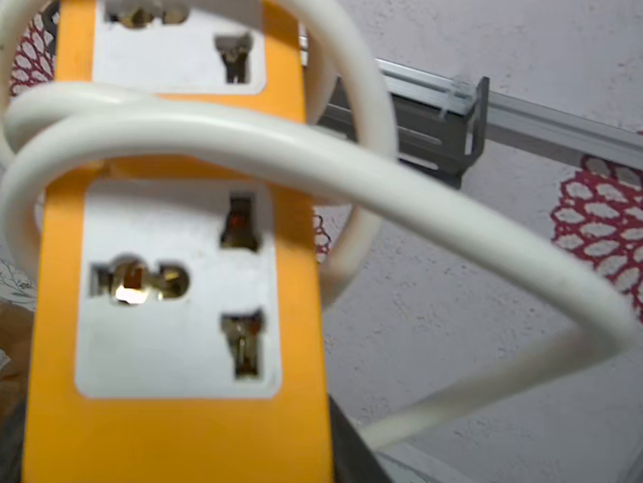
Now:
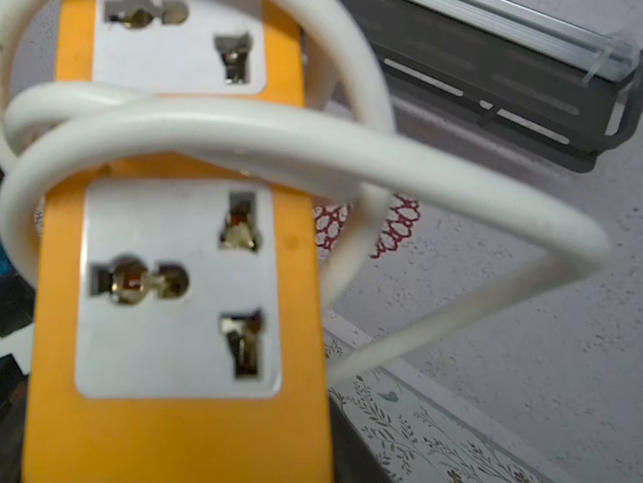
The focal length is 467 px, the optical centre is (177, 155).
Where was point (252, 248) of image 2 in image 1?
moved
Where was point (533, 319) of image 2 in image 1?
[445, 343]
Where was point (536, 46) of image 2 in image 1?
[398, 91]
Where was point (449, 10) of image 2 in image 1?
hidden
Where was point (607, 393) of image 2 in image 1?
[520, 404]
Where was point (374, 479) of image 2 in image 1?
on the gripper
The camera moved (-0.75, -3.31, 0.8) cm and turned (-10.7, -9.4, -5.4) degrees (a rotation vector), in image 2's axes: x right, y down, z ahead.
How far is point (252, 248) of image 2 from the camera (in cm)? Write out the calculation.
Match in image 1: it moved, so can't triangulate
Depth by eye ≈ 8.0 cm
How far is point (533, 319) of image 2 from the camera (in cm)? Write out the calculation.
Match in image 1: (445, 343)
Lens distortion: small, but non-square pixels can throw off triangulation
Depth by eye ≈ 54.6 cm
